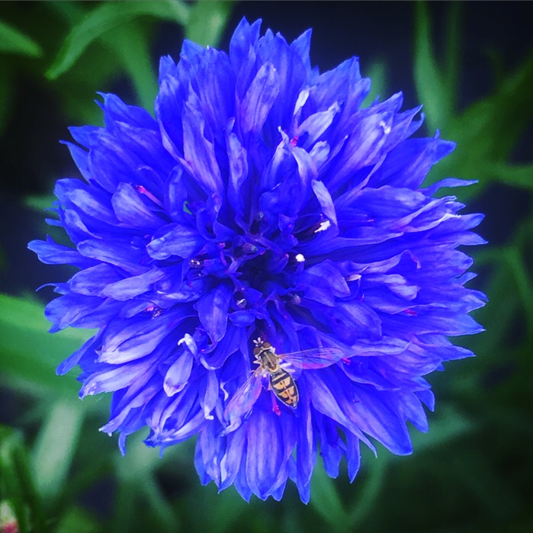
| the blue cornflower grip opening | 0.042 metres. |
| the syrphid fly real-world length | 0.012 metres. |
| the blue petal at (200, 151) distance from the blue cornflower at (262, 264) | 0.014 metres. |
